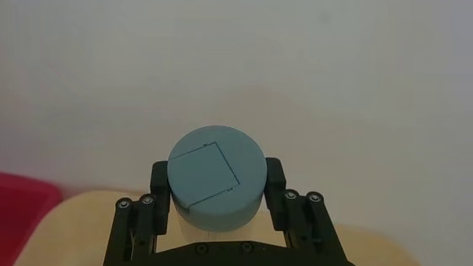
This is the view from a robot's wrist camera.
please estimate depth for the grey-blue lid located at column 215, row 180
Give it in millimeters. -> The grey-blue lid located at column 215, row 180 sits about 159 mm away.
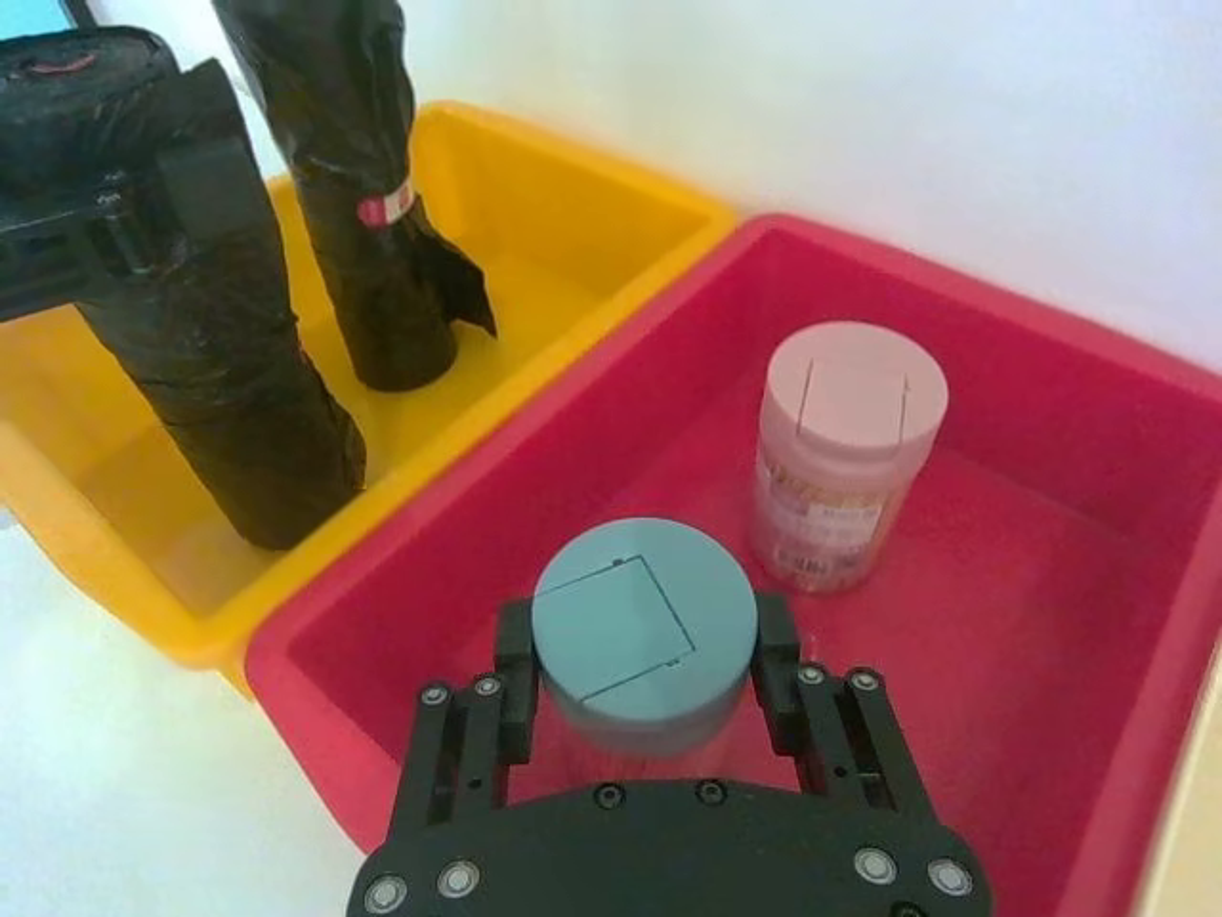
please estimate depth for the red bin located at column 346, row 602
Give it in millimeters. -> The red bin located at column 346, row 602 sits about 186 mm away.
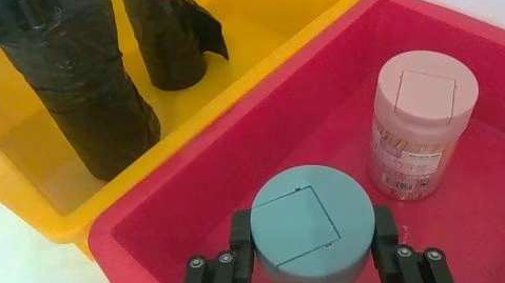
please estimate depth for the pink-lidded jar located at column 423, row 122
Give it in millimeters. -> The pink-lidded jar located at column 423, row 122 sits about 197 mm away.
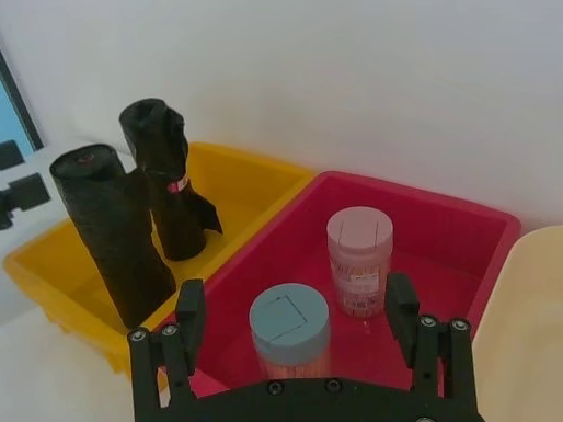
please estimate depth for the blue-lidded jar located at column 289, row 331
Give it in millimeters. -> The blue-lidded jar located at column 289, row 331 sits about 252 mm away.
